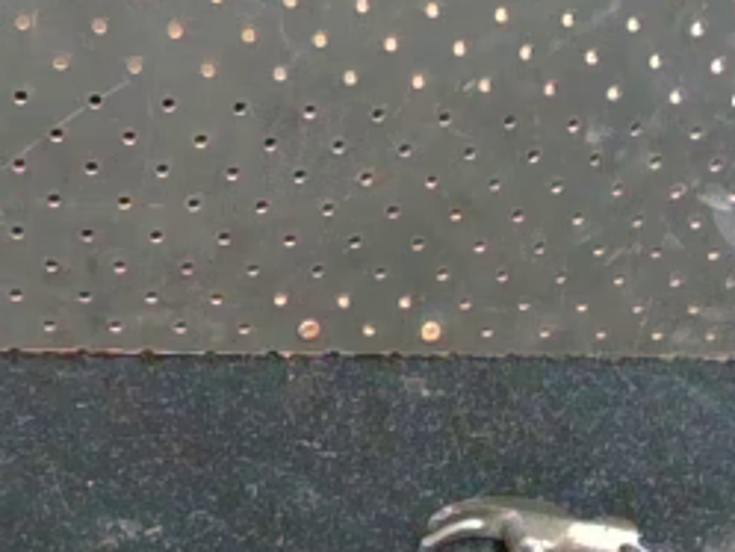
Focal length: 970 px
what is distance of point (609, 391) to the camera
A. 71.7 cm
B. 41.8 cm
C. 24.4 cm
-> B
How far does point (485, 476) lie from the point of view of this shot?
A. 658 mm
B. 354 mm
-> B
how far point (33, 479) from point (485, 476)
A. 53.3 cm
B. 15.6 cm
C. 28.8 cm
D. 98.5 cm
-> B
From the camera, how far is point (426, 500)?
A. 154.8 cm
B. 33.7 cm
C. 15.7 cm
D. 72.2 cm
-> B
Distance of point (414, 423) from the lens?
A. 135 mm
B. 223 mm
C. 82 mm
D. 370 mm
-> D
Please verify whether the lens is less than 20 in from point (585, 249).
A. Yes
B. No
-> A
